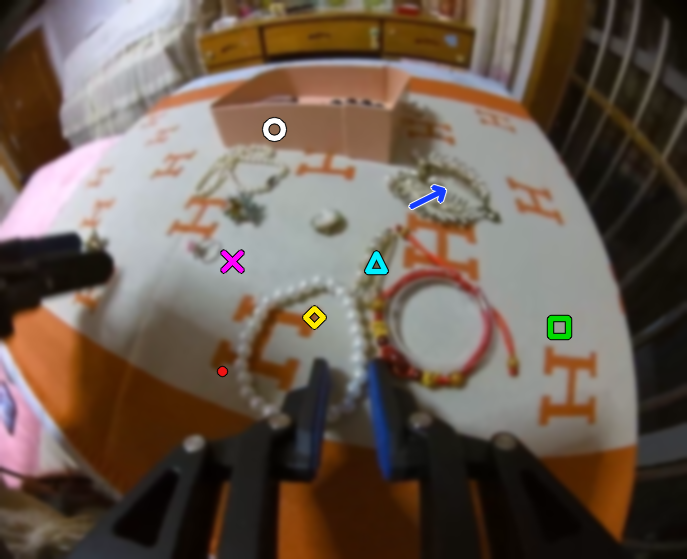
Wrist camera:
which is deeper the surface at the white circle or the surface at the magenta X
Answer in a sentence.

Comparing how far the surface at the white circle and the surface at the magenta X are from the camera, the farther is the surface at the white circle.

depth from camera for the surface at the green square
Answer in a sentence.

The distance from the camera to the surface at the green square is 12.9 cm.

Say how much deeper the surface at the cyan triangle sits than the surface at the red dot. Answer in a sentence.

The camera's distance to the surface at the cyan triangle is greater than its distance to the surface at the red dot by 2.9 cm.

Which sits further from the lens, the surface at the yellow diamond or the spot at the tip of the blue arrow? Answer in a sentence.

Of the spot at the tip of the blue arrow and the surface at the yellow diamond, the camera is farther from the spot at the tip of the blue arrow.

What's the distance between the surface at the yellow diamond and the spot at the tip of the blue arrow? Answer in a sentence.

The direct distance between the surface at the yellow diamond and the spot at the tip of the blue arrow works out to 12.0 cm.

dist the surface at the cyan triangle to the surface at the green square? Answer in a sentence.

The estimated distance from the surface at the green square to the surface at the cyan triangle is 11.9 cm.

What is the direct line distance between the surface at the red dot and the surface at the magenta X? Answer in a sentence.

The distance separating the surface at the red dot and the surface at the magenta X is roughly 6.8 cm.

